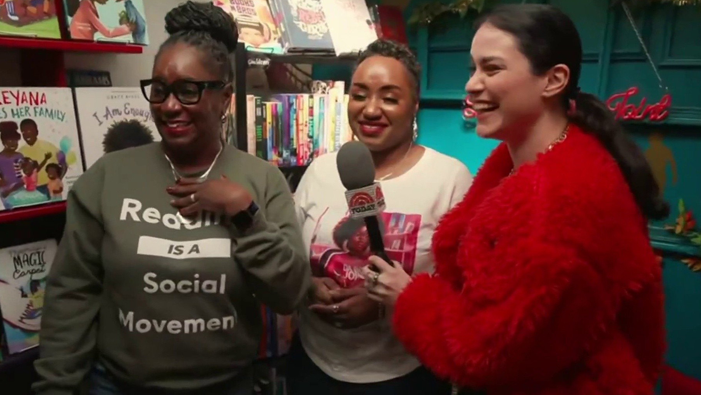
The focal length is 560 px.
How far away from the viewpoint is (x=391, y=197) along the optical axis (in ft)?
4.24

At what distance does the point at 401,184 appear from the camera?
51.2 inches

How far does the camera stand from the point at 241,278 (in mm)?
1143

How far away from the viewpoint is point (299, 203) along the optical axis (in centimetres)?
142

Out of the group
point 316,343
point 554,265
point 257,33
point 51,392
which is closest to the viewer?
point 554,265

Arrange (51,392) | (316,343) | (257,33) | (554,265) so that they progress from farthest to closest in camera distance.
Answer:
(257,33) → (316,343) → (51,392) → (554,265)

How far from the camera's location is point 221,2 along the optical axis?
2.01 metres

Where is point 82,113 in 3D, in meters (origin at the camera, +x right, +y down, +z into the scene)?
(-0.75, -0.24, 1.57)

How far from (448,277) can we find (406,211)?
249 millimetres

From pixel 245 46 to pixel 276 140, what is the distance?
1.33 ft

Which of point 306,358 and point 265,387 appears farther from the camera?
point 265,387

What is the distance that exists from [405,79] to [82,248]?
82cm

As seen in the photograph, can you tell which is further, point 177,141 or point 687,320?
point 687,320

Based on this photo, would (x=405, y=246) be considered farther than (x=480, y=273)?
Yes

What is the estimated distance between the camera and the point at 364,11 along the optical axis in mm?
2512

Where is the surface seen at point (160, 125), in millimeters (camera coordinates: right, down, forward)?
(-390, -148, 1143)

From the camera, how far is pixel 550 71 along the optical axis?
913mm

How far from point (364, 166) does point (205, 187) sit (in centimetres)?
32

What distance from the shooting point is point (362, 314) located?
124 cm

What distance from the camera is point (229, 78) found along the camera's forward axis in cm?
122

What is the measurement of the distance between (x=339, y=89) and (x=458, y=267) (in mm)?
1537

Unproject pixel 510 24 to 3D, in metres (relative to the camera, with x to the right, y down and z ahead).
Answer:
(0.26, -0.28, 0.92)

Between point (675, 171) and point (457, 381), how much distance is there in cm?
184
